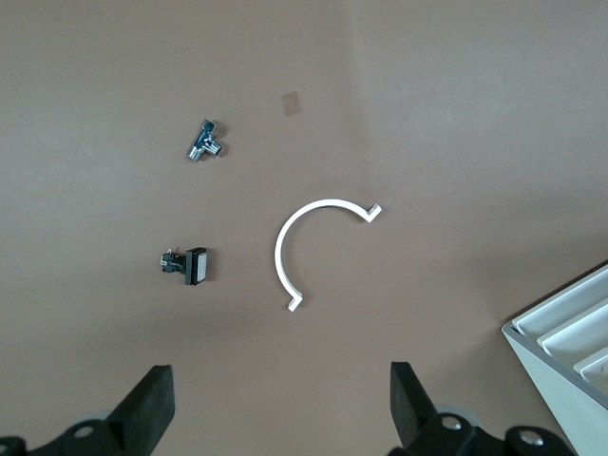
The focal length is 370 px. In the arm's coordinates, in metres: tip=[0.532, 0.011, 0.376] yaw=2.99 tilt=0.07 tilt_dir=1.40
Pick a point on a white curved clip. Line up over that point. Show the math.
White curved clip: pixel (291, 227)
Spot straight below the gripper: (300, 234)
Offset right in the image ≈ -0.014 m
Offset up in the image ≈ 0.011 m
Image right, in the arm's axes = (cos(yaw), sin(yaw)) = (cos(2.99), sin(2.99)) = (-0.989, 0.151)
Image up, in the arm's axes = (-sin(yaw), cos(yaw)) = (-0.151, -0.989)
Move = offset right * image right + offset up * image up = -0.014 * (-0.989, 0.151) + 0.011 * (-0.151, -0.989) = (0.012, -0.013) m
Goal = tip + move = (0.532, 0.011) + (0.012, -0.013) = (0.544, -0.002) m
Distance to move = sqrt(0.012^2 + (-0.013)^2) = 0.018 m
Already lined up (within 0.02 m)? 0.018 < 0.02, so yes
